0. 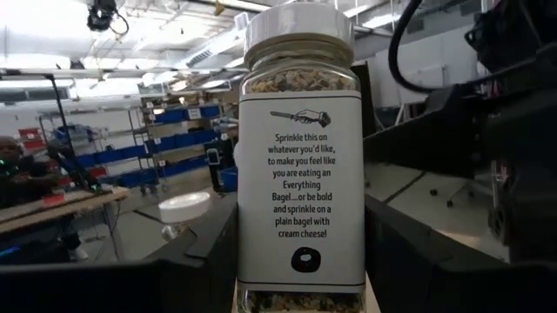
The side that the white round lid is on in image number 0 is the left.
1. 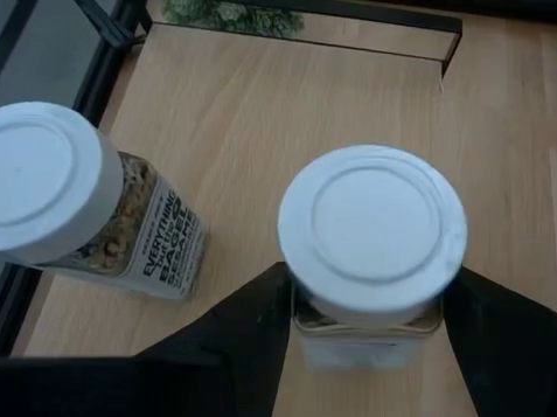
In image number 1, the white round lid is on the right.
